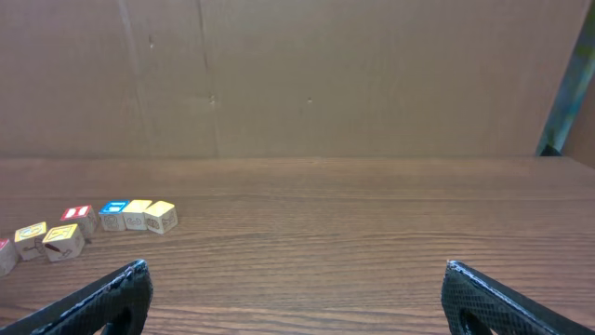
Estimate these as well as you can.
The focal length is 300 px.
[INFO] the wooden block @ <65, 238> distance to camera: 14.0 in
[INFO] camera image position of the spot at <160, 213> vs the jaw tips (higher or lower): higher
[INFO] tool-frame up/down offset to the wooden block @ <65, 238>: down 6.1 in
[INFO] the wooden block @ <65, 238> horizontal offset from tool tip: left 10.8 in
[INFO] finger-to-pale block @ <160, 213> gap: 13.9 in
